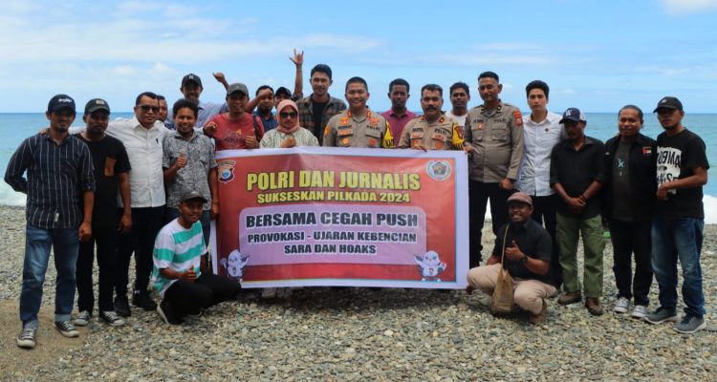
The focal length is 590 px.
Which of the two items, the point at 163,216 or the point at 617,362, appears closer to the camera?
the point at 617,362

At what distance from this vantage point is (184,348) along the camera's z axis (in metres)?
5.20

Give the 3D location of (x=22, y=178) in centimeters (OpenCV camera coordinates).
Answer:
(-283, -11, 501)

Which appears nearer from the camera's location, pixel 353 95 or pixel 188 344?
pixel 188 344

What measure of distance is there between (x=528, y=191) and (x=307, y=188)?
2.36m

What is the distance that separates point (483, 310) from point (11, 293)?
18.7 feet

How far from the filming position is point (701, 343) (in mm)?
5469

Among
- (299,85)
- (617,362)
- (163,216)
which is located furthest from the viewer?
(299,85)

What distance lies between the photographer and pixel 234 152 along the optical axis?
20.6 feet

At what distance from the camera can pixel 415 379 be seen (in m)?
4.64

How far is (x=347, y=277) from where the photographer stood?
6.14 meters

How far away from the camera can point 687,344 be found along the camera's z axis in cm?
544

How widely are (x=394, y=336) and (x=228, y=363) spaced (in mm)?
1521

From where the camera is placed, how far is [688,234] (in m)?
5.41

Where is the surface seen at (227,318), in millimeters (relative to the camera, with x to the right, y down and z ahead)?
(-1303, 1266, 5895)

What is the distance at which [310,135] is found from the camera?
640cm

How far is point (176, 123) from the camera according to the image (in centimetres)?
587

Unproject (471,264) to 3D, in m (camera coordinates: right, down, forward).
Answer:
(1.33, 0.86, 6.98)

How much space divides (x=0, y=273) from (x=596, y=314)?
25.7 ft

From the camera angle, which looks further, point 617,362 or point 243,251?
point 243,251

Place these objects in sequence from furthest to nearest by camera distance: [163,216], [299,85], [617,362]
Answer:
1. [299,85]
2. [163,216]
3. [617,362]

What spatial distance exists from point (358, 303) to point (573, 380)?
2.46 m

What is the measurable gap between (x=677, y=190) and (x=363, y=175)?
117 inches
